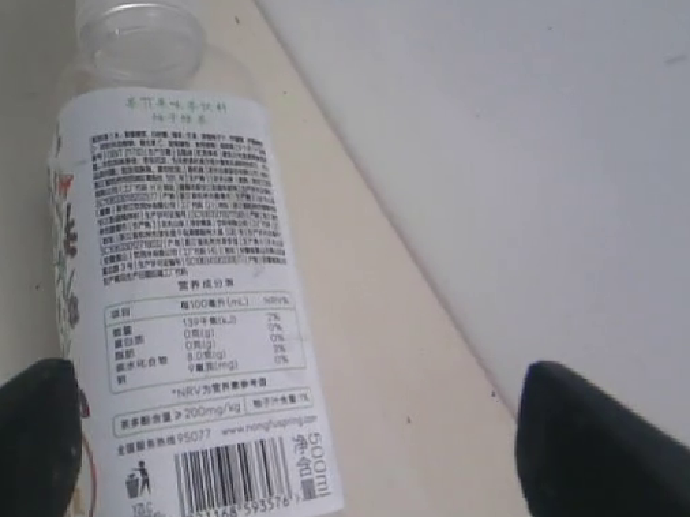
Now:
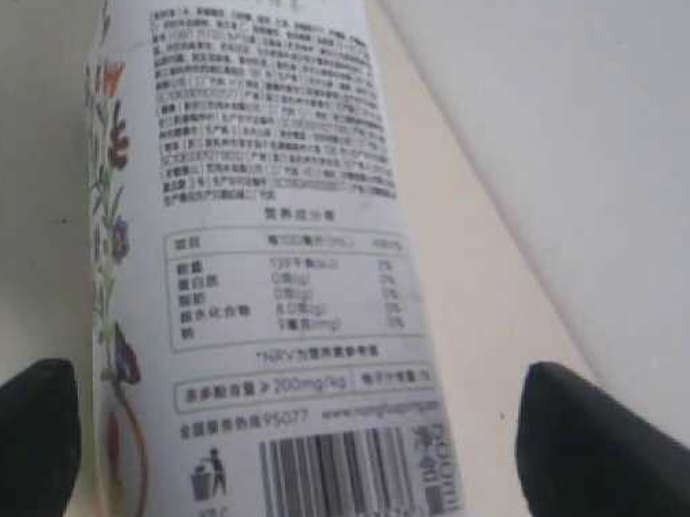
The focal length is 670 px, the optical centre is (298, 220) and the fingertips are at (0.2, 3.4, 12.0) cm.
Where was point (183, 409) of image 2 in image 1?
[119, 434]
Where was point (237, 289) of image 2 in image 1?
[158, 345]
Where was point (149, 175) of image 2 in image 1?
[92, 262]
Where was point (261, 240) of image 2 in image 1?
[175, 306]
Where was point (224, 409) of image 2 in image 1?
[148, 433]
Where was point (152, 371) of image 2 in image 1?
[97, 408]
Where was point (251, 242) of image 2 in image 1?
[168, 308]
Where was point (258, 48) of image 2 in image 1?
[173, 158]
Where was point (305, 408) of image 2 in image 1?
[208, 428]
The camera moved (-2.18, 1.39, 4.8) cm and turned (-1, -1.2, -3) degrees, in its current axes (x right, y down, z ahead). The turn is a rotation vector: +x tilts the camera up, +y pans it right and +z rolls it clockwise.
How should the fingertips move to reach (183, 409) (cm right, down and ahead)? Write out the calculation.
In image 1: (119, 434)
Lens distortion: small
Without the rotation = (119, 434) rotated by (1, 1.2, 3) degrees = (124, 411)
Disparity in x = 124 - 183 = -59 px
Pixels from centre = 124 - 298 = -174 px
Depth = (focal length * move right - pixels from centre * move ahead) / disparity = (670 * (-2.18) - (-174) * 4.8) / (-59) = (-1460.6 - (-835.2)) / (-59) = -625.4 / (-59) = 10.6 cm
Right of the camera = (x - centre x) * depth / focal length = (183 - 298) * 10.6 / 670 = -1.8 cm
Down from the camera = (y - centre y) * depth / focal length = (409 - 220) * 10.6 / 670 = 3.0 cm
Offset = (right, down, depth) - fingertips = (-1.8, 3.0, 10.6) - (0.2, 3.4, 12.0) = (-2.0, -0.4, -1.4) cm
Would the fingertips close on that exact spot? yes
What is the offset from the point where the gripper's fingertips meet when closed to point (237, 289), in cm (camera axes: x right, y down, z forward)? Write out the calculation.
In image 1: (158, 345)
Lens distortion: small
Without the rotation = (158, 345) rotated by (1, 1.2, 3) degrees = (167, 325)
Disparity in x = 167 - 237 = -70 px
Pixels from centre = 167 - 298 = -131 px
Depth = (focal length * move right - pixels from centre * move ahead) / disparity = (670 * (-2.18) - (-131) * 4.8) / (-70) = (-1460.6 - (-628.8)) / (-70) = -831.8 / (-70) = 11.9 cm
Right of the camera = (x - centre x) * depth / focal length = (237 - 298) * 11.9 / 670 = -1.1 cm
Down from the camera = (y - centre y) * depth / focal length = (289 - 220) * 11.9 / 670 = 1.2 cm
Offset = (right, down, depth) - fingertips = (-1.1, 1.2, 11.9) - (0.2, 3.4, 12.0) = (-1.3, -2.2, -0.1) cm
Would the fingertips close on that exact spot? no
